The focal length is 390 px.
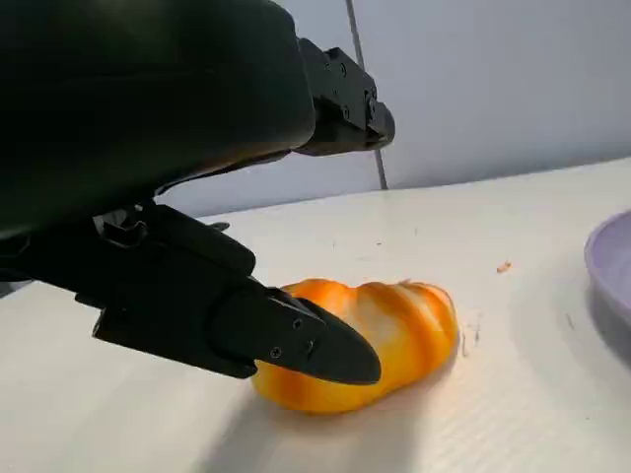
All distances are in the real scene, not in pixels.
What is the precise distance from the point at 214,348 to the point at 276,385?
0.096m

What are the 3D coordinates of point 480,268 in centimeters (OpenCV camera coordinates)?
(11.9, 2.3, 28.9)

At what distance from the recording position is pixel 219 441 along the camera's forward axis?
184mm

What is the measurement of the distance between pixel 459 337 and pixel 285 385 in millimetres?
103

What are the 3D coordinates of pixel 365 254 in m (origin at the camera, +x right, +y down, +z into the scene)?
(0.041, 0.016, 0.364)

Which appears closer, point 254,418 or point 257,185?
point 254,418

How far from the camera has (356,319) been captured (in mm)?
191

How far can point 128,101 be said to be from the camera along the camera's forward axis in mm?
56

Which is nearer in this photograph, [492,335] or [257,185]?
[492,335]

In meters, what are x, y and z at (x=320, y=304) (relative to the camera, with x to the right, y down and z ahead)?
(0.000, 0.034, 0.196)

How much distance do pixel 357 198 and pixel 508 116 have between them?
0.727 ft

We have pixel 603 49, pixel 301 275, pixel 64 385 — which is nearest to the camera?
pixel 64 385

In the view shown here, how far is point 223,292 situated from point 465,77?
47.4 centimetres

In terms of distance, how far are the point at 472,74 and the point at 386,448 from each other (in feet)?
1.470

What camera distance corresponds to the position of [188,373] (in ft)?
0.798

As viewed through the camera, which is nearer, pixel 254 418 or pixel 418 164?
pixel 254 418

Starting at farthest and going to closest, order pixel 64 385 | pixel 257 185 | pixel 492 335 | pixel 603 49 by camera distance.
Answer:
1. pixel 257 185
2. pixel 603 49
3. pixel 64 385
4. pixel 492 335

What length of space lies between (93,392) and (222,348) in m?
0.208

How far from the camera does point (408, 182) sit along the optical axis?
21.50 inches

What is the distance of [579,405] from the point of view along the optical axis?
15.9 centimetres

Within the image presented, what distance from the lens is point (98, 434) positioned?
0.684ft

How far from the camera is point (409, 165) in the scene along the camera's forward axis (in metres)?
0.534

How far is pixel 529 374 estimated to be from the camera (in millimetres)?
181
